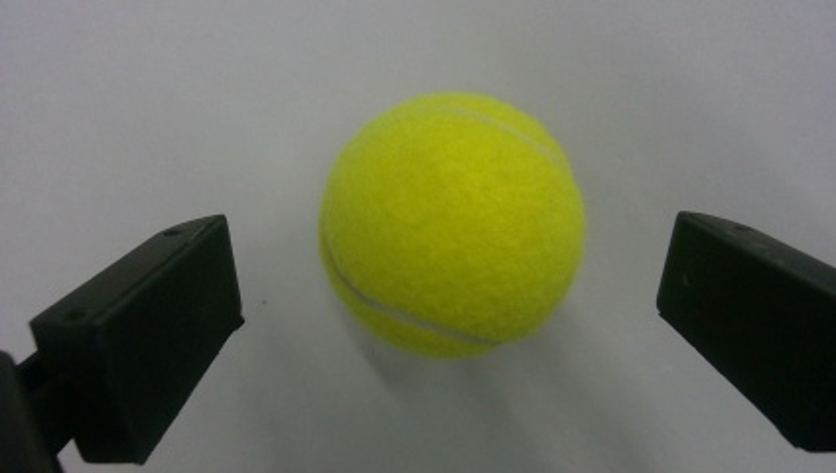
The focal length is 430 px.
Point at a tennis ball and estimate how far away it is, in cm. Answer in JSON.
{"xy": [452, 225], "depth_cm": 8.3}
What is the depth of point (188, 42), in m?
0.163
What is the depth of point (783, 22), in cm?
16.0
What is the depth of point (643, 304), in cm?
14.3
